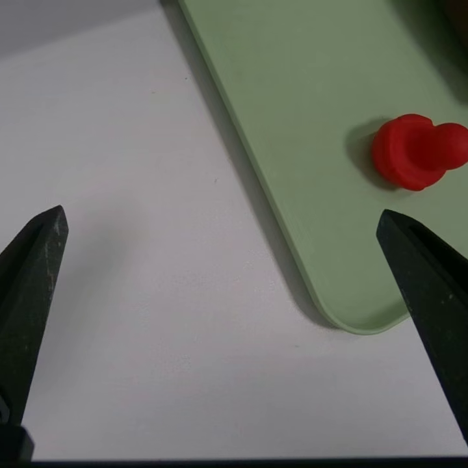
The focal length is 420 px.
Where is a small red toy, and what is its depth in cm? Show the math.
Pixel: (420, 151)
Endpoints: (412, 190), (429, 119)
Size in the image = √((429 - 412)² + (190 - 119)²) = 73 px
True size ≈ 4.3 cm
Distance = focal length · true size / size in the image = 420 · 4.3 / 73 = 24.7 cm
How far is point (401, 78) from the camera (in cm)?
27.3
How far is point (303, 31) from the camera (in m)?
0.26
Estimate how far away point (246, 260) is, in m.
0.24
